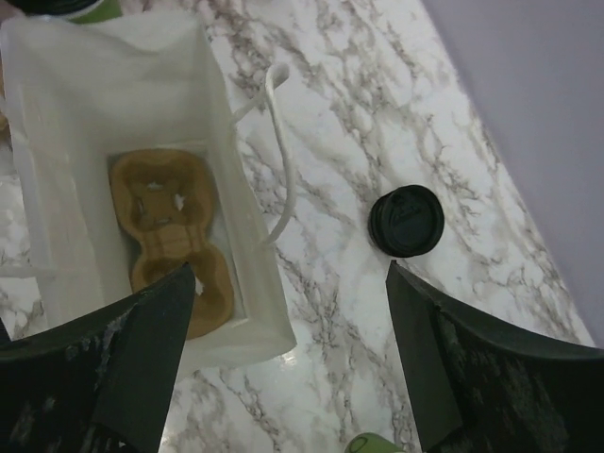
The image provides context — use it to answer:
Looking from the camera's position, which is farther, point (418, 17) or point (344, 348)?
point (418, 17)

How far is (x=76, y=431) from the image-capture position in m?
0.074

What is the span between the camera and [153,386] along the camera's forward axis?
111 millimetres

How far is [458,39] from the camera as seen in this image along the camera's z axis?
1.901ft

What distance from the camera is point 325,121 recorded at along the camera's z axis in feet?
1.744

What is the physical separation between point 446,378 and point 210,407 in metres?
0.419

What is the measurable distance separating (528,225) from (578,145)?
146 mm

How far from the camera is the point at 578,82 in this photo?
45.3 cm

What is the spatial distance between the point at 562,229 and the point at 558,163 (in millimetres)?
105

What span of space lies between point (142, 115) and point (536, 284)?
1.948ft

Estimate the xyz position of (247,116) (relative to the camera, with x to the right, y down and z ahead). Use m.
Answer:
(-0.078, -0.153, 0.506)

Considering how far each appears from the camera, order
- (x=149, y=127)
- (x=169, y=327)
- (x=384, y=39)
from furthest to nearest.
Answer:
(x=384, y=39) > (x=149, y=127) > (x=169, y=327)

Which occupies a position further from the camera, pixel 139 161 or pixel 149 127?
pixel 139 161

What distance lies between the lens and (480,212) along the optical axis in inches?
22.39

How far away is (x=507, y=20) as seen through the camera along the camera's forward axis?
1.635ft

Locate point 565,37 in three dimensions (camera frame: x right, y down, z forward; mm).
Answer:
(317, -232, 444)

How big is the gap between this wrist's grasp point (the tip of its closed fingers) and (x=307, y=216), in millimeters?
357

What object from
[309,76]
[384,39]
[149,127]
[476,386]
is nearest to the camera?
[476,386]

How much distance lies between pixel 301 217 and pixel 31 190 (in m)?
0.334

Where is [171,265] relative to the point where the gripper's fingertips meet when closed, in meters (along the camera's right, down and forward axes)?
(-0.144, 0.022, 0.266)

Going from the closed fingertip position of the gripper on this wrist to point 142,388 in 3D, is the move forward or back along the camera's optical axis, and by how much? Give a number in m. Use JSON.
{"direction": "back", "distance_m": 0.046}

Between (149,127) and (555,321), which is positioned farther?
(555,321)

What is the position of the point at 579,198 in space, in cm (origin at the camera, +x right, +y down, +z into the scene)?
(38.4, -4.2, 51.1)

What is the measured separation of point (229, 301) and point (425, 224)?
0.895 ft

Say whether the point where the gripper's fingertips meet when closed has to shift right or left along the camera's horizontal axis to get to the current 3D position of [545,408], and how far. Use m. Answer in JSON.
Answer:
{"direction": "right", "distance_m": 0.043}

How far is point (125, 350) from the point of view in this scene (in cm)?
9.4

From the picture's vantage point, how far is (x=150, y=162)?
0.409 meters
